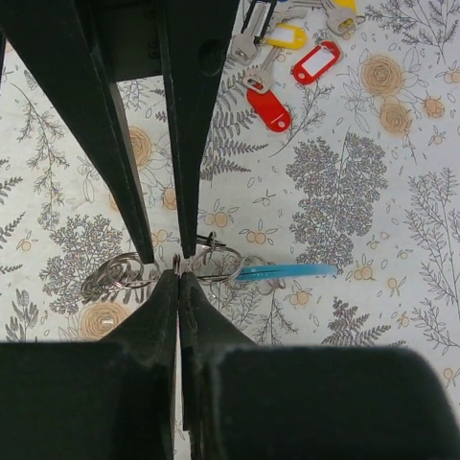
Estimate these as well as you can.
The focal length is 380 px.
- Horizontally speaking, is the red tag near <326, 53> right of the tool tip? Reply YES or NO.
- YES
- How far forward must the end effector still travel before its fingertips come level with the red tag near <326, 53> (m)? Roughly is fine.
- 0.26 m or so.
